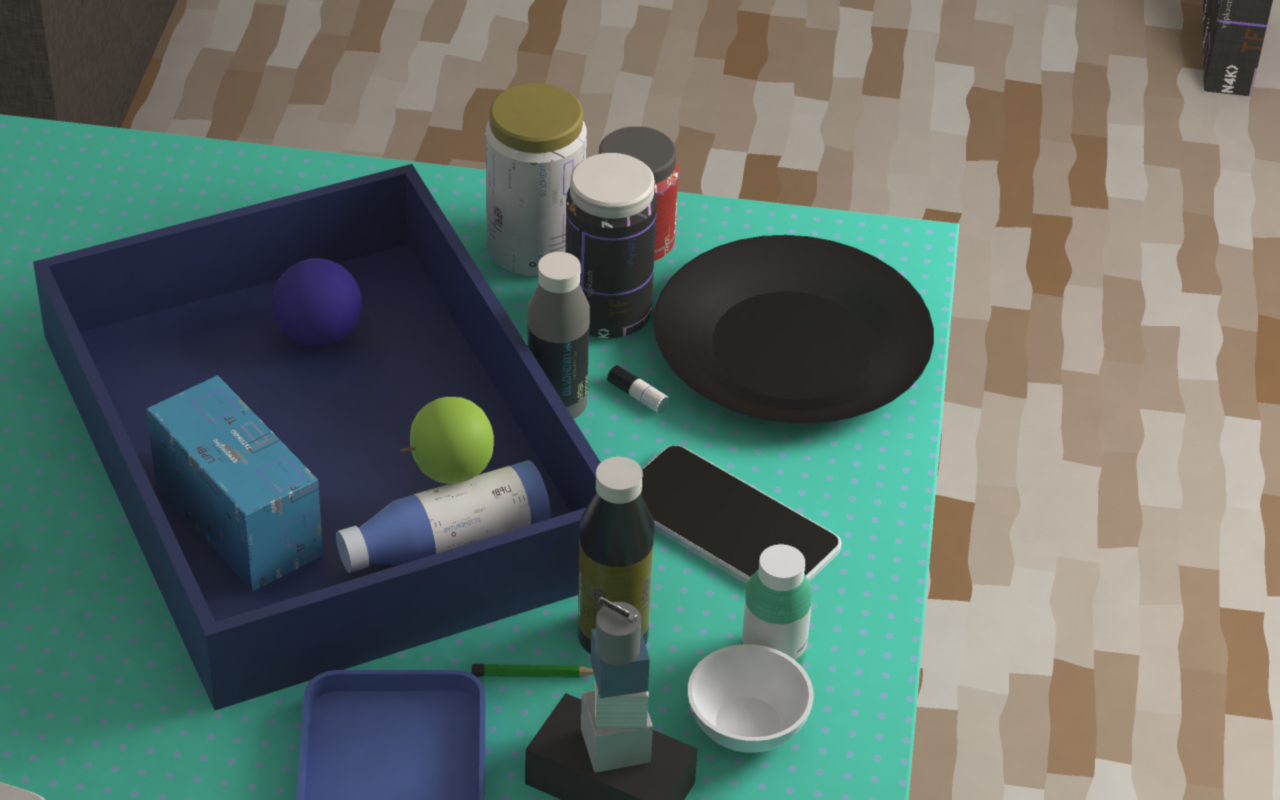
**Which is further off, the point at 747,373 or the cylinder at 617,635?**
Ranking the point at 747,373 and the cylinder at 617,635 by depth, the farther comes out as the point at 747,373.

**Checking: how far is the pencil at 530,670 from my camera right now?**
The distance from the camera to the pencil at 530,670 comes out to 6.2ft.

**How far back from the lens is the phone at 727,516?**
The z-distance from the camera to the phone at 727,516 is 6.5ft.

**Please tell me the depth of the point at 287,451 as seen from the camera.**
The point at 287,451 lies at roughly 6.3ft from the camera.

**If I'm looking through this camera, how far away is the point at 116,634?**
In camera coordinates, the point at 116,634 has a depth of 6.2ft.

